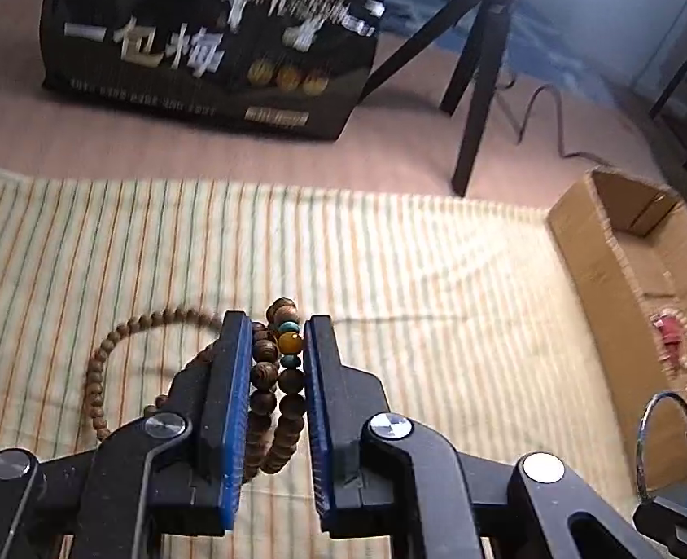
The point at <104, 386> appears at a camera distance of 21.7cm.
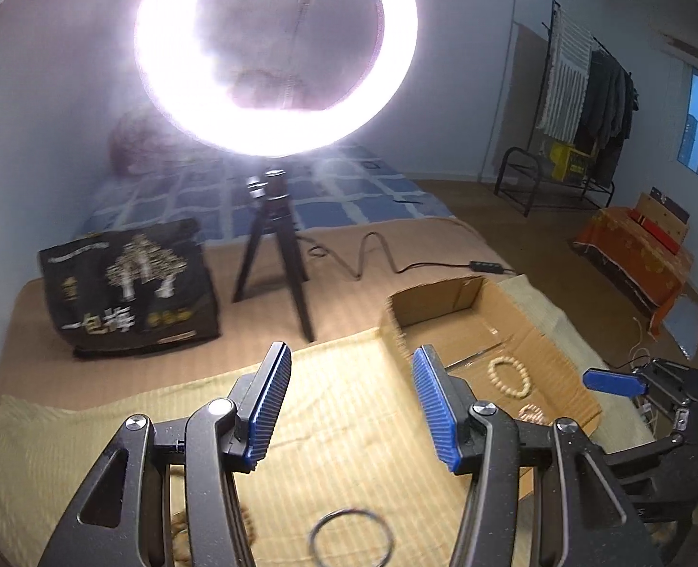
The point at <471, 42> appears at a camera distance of 127.0cm.
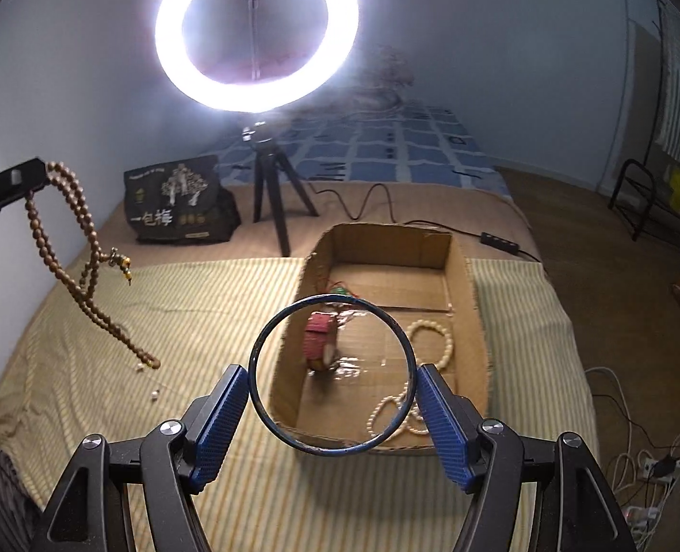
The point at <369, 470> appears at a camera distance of 21.7cm.
